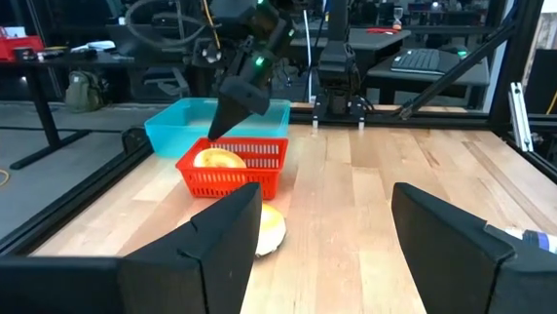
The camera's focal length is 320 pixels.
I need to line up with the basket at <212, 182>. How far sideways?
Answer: left: 13.6 centimeters
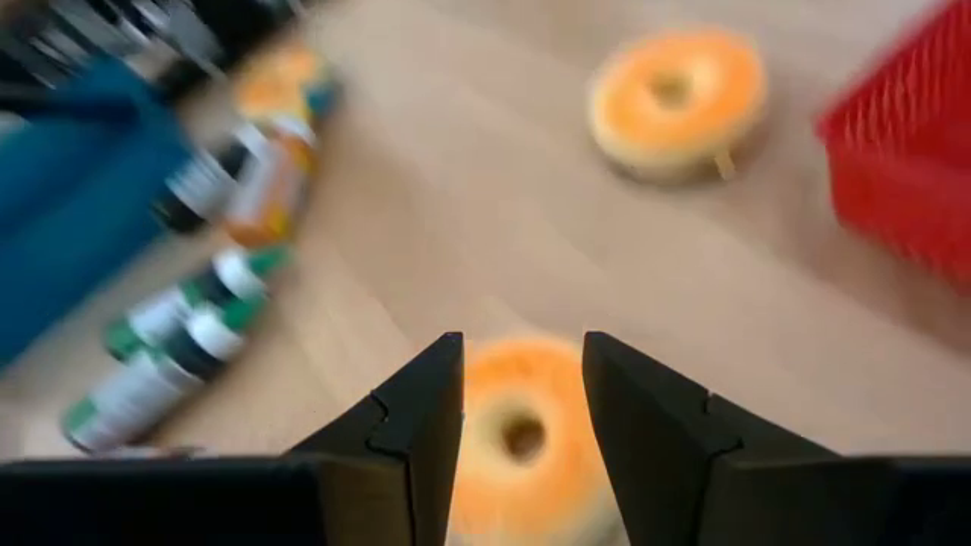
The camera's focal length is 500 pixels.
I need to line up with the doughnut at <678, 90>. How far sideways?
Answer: right: 8.3 centimeters
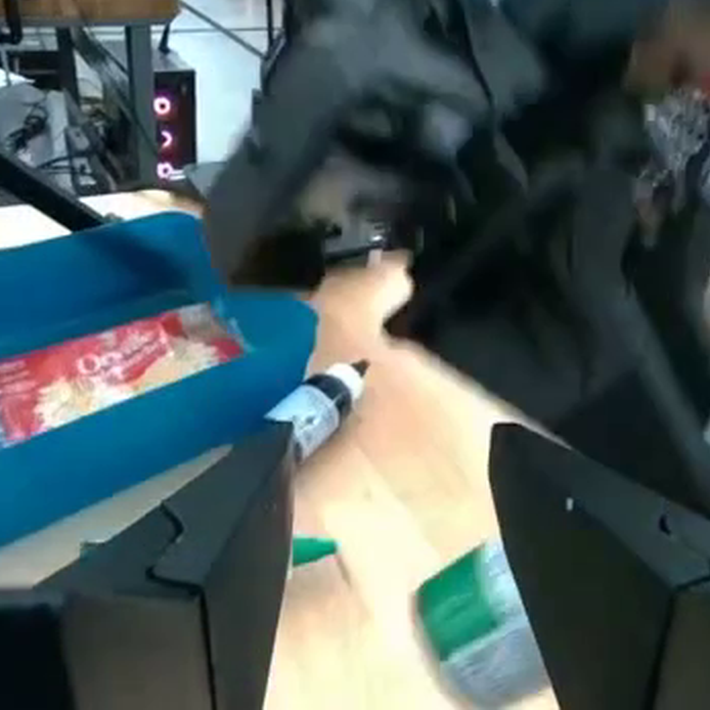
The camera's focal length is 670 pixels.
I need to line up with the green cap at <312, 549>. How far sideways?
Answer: left: 2.5 centimeters
